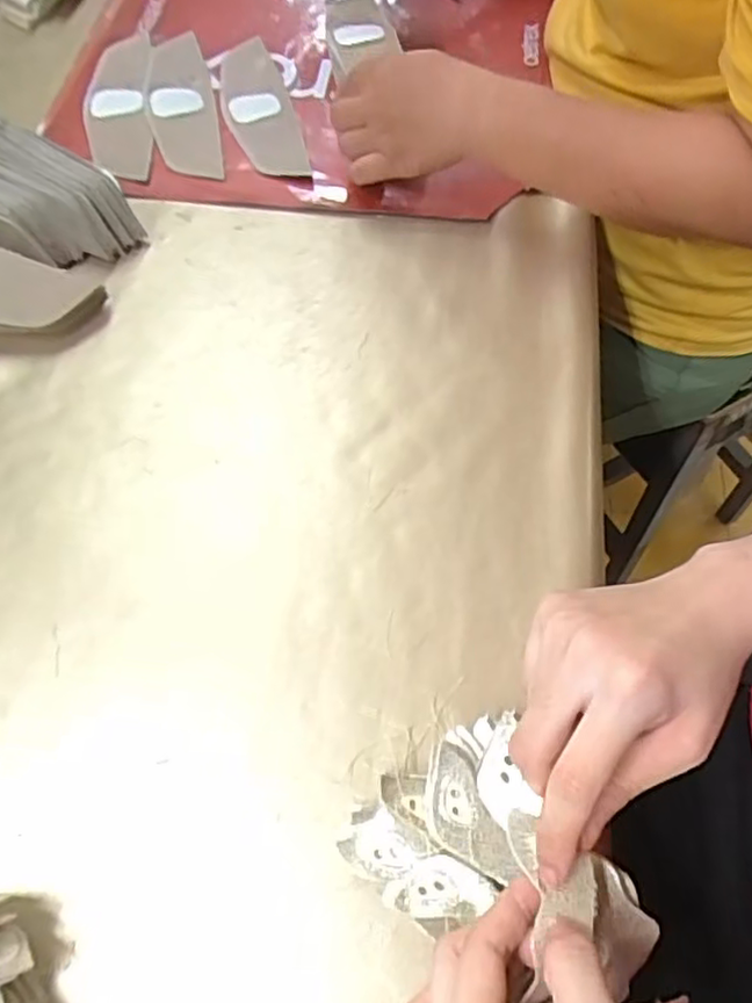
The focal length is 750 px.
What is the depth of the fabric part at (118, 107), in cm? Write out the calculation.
Opposite edges: (137, 33), (140, 182)
Physical size ≈ 12.0 cm
Size in pixels = √((140 − 137)² + (182 − 33)²) = 149 px
Distance = focal length × physical size / size in pixels = 750 × 12.0 / 149 = 60.4 cm
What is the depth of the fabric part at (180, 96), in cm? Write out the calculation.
Opposite edges: (174, 37), (197, 177)
Physical size ≈ 11.5 cm
Size in pixels = √((197 − 174)² + (177 − 37)²) = 142 px
Distance = focal length × physical size / size in pixels = 750 × 11.5 / 142 = 60.7 cm
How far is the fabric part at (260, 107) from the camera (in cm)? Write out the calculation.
Opposite edges: (238, 44), (295, 177)
Physical size ≈ 11.7 cm
Size in pixels = √((295 − 238)² + (177 − 44)²) = 145 px
Distance = focal length × physical size / size in pixels = 750 × 11.7 / 145 = 60.5 cm
